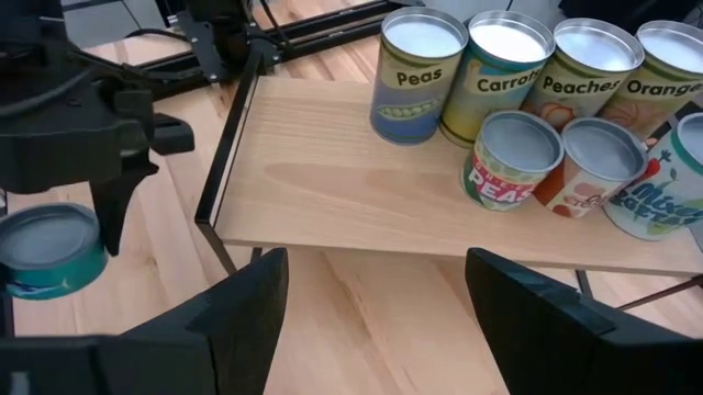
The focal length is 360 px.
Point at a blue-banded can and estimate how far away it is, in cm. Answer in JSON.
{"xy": [423, 34], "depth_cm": 28.6}
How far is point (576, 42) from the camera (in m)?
0.293
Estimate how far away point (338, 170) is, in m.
0.334
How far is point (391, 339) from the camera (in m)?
0.387
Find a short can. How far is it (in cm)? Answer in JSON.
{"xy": [519, 148], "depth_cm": 28.0}
